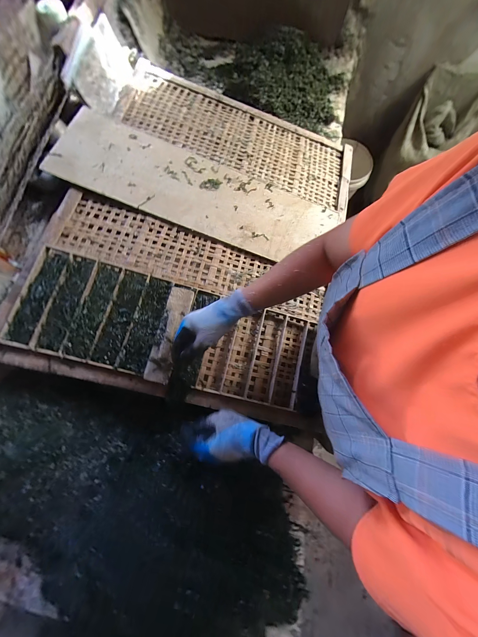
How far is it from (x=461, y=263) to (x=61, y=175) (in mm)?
798

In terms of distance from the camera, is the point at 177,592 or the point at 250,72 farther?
the point at 250,72

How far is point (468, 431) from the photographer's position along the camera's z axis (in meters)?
0.145

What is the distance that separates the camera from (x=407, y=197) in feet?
0.716

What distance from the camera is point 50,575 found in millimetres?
426

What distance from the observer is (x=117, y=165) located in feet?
1.961

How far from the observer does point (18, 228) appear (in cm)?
63.5

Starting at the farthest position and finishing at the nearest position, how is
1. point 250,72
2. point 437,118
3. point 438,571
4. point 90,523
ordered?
point 437,118 > point 250,72 > point 90,523 > point 438,571

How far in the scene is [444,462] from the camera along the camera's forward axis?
0.489 feet

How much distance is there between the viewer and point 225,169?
658 millimetres

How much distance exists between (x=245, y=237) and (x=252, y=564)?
2.425 ft

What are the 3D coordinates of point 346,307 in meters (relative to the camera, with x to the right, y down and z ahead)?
(0.118, -0.012, 0.244)

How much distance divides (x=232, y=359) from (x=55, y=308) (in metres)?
0.413

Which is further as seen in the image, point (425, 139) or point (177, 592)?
point (425, 139)

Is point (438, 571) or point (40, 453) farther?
point (40, 453)

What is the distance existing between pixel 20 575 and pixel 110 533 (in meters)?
0.330

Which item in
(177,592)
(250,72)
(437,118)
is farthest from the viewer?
(437,118)

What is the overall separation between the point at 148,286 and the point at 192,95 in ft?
2.221

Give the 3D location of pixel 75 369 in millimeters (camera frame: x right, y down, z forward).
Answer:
(-356, 110, 484)

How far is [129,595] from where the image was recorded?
1.217 ft

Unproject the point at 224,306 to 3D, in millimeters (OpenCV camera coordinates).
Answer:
(-25, -21, 386)

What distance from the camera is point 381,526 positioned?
21.5 cm

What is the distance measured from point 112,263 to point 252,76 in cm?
89.4
